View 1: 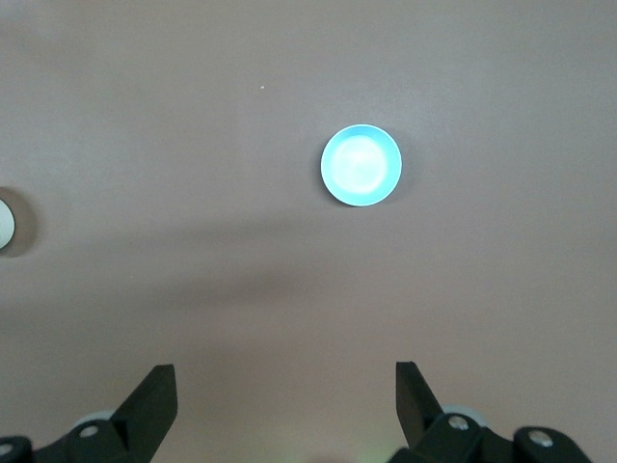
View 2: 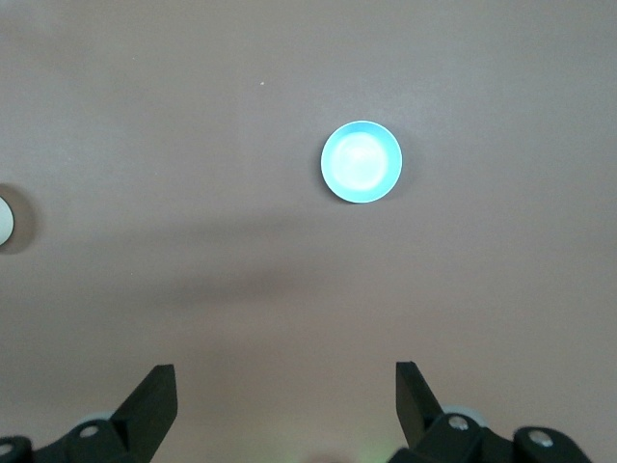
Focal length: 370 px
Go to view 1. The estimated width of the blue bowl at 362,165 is 12.4 cm.
